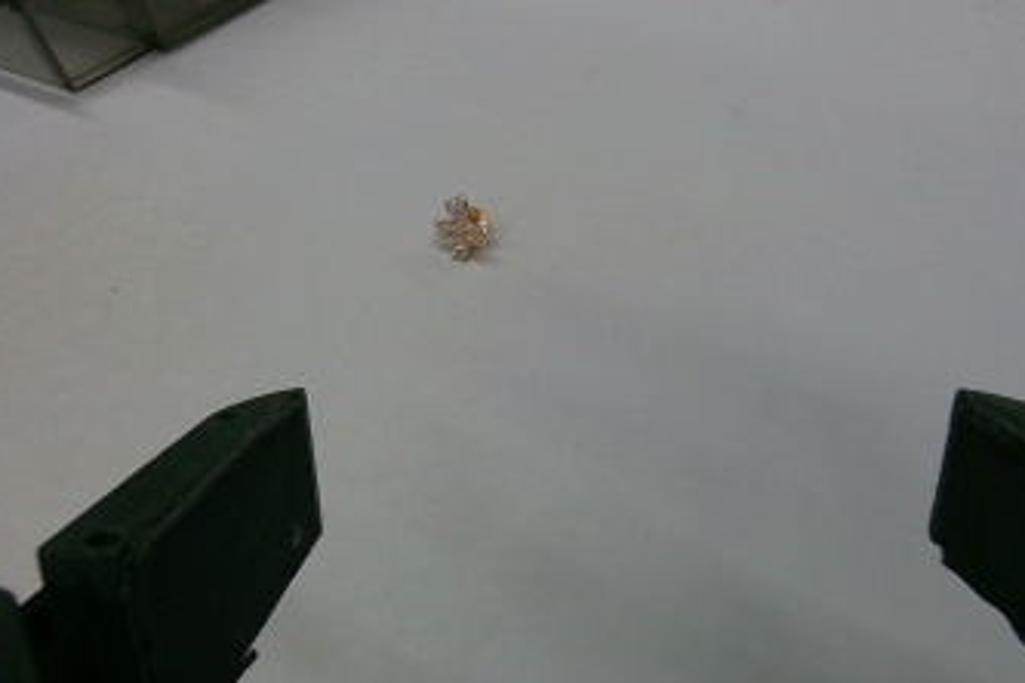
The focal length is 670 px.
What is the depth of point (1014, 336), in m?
0.170
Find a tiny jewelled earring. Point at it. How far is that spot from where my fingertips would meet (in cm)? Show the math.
Where the fingertips would meet: pixel (615, 407), depth ~ 11.2 cm
Tiny jewelled earring: pixel (460, 232), depth ~ 18.6 cm
Ahead = object depth - fingertip depth = 18.6 - 11.2 = 7.4 cm
Right of the fingertips ~ -3.7 cm
Down from the fingertips ~ -4.4 cm
Straight-line distance = sqrt(ahead**2 + right**2 + down**2) = sqrt(7.4**2 + (-3.7)**2 + (-4.4)**2) = 9.4 cm
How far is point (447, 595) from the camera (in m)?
0.129
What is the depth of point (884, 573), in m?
0.131
